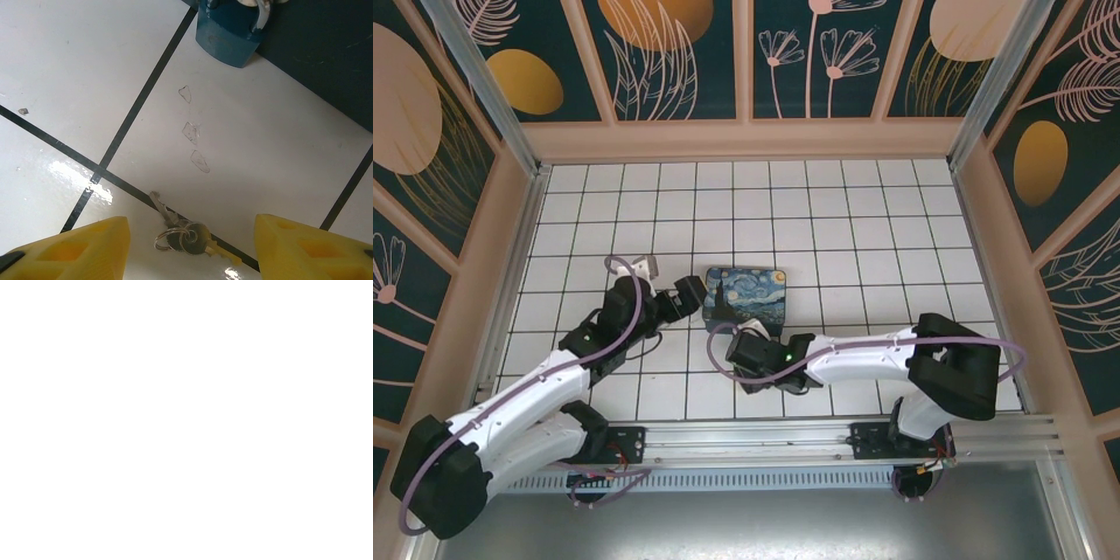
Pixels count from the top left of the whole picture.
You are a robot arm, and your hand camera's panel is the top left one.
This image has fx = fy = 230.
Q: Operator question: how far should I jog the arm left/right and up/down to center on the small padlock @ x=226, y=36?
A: Needs 0.5in right and 2.7in up to point at the small padlock @ x=226, y=36.
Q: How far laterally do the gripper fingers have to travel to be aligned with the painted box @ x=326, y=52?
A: 1.7in right, approximately.
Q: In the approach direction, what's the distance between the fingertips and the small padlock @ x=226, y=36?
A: Something like 0.8in.
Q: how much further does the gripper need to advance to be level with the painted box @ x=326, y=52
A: 0.4in in the pointing direction.
